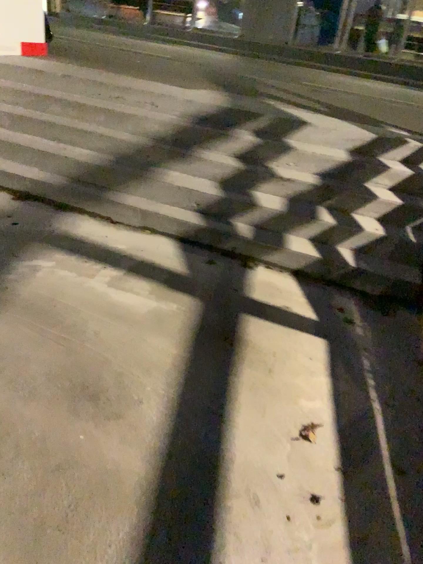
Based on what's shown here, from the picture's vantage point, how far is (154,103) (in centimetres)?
446

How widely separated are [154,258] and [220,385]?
1312mm

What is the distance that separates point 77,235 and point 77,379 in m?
1.57

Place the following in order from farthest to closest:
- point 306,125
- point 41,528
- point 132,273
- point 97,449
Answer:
point 306,125
point 132,273
point 97,449
point 41,528

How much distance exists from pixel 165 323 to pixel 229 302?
481mm

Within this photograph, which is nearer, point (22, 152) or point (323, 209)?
point (323, 209)

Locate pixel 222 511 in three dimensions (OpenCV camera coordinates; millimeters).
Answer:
(40, 793, 1572)

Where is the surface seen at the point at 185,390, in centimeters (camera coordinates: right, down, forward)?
(-12, 51, 210)

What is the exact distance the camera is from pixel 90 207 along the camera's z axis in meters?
3.72

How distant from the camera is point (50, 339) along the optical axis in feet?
7.42

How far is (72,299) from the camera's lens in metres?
2.62

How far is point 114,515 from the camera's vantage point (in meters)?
1.50

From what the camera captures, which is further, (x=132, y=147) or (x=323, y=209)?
(x=132, y=147)

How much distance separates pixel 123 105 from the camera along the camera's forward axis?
438cm

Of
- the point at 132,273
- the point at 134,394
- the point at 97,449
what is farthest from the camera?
the point at 132,273

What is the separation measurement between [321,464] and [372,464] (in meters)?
0.21

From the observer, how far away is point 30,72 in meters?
4.80

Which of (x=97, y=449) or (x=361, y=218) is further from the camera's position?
(x=361, y=218)

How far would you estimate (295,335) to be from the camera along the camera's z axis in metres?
2.61

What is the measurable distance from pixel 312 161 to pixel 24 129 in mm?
2607

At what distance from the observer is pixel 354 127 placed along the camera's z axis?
4.04 metres

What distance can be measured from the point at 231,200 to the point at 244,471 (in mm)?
2318

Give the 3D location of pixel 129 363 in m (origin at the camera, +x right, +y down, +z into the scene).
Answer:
(-0.38, 0.41, 2.20)
